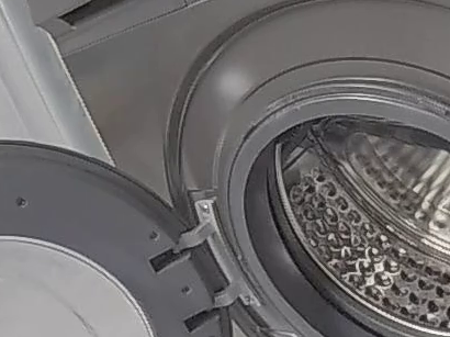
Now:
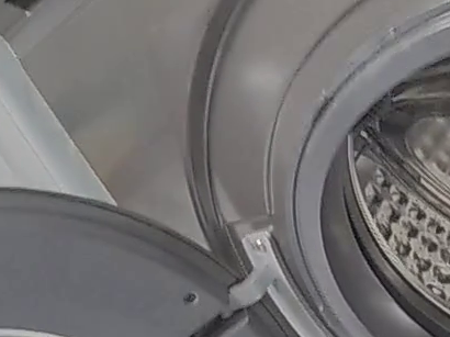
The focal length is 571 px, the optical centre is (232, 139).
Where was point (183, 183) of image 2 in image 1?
[161, 161]
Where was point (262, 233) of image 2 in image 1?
[209, 200]
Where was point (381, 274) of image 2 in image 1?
[284, 236]
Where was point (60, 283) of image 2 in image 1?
[71, 212]
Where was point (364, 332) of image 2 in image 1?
[266, 276]
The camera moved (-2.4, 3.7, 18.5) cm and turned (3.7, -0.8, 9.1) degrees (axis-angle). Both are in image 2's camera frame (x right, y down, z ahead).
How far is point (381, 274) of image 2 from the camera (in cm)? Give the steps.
In image 1: (284, 236)
Lens distortion: too large to triangulate
Depth ≈ 40.5 cm
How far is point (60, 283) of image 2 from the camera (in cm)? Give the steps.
In image 1: (71, 212)
Lens distortion: too large to triangulate
Depth ≈ 33.2 cm
